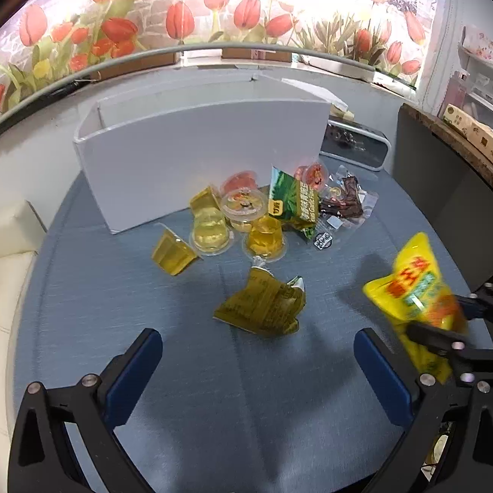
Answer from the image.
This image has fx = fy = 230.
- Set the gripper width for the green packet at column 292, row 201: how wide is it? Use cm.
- roughly 5.6 cm
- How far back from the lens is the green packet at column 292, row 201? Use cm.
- 21.9 cm.
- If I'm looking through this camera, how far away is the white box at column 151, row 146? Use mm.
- Roughly 177 mm from the viewpoint.
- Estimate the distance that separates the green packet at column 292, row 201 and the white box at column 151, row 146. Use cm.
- Somewhere around 14.5 cm.
